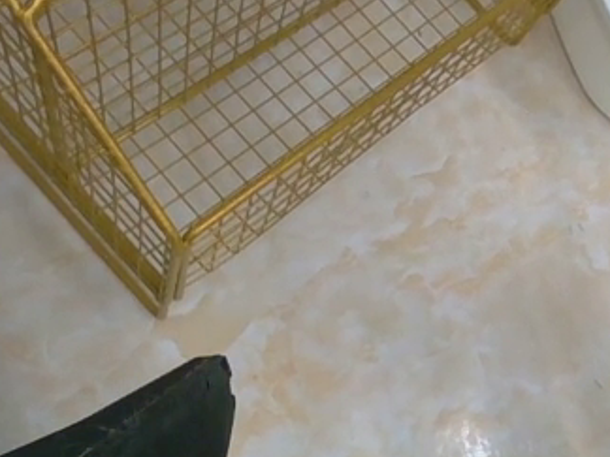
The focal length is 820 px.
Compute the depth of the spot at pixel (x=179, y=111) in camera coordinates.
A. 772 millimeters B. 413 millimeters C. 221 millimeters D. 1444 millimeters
B
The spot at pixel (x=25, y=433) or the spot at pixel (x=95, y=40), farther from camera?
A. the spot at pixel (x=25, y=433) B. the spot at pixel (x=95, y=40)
B
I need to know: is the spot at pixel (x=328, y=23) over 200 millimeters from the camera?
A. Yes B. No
A
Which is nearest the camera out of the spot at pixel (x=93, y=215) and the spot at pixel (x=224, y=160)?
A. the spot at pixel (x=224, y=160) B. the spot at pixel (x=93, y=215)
B
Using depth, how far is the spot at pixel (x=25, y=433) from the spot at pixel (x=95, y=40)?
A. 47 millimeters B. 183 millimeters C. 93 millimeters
B
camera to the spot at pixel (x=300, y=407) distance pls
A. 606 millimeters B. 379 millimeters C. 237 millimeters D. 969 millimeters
B
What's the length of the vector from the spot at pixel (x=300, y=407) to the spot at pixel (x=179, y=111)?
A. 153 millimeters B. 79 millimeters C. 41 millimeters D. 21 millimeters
A
